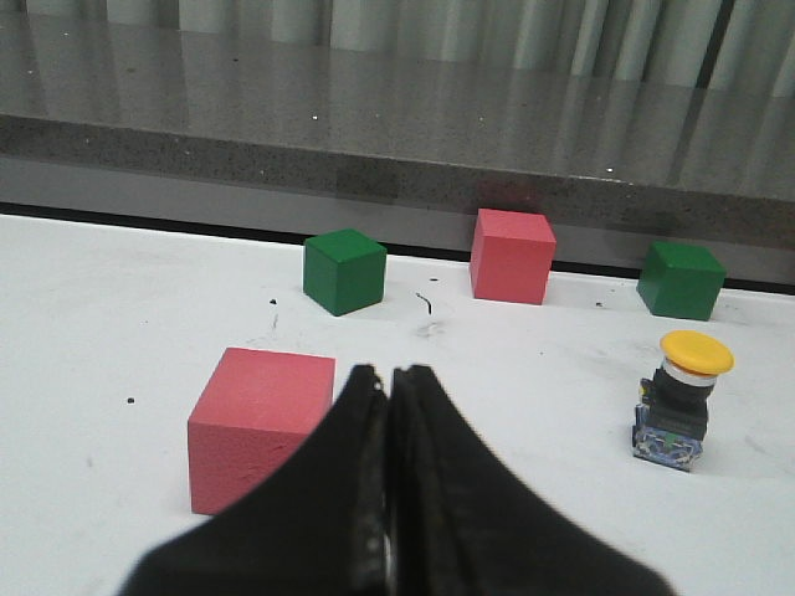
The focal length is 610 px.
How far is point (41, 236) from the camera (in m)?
0.551
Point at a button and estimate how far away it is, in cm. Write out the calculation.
Position in the image: (676, 400)
Edges: (654, 462), (701, 334)
Size in pixels = sqrt((701 - 654)^2 + (462 - 334)^2) = 136 px
True size ≈ 8.1 cm
Depth = focal length * true size / size in pixels = 610 * 8.1 / 136 = 36.3 cm
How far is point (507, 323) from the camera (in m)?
0.495
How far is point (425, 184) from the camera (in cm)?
55.7
